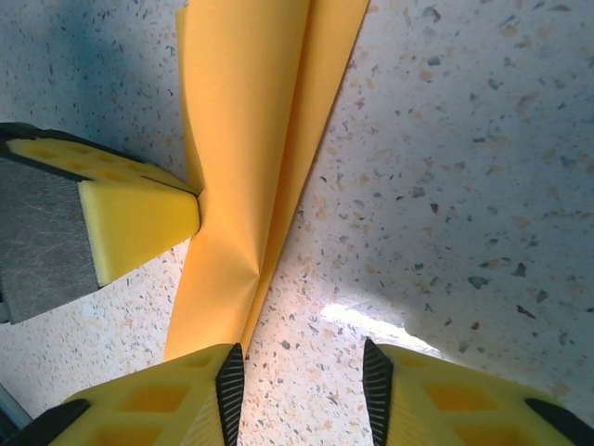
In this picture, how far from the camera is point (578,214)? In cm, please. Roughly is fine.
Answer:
8
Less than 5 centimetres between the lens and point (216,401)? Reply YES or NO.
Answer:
NO
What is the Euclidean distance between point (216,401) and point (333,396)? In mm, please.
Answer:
66
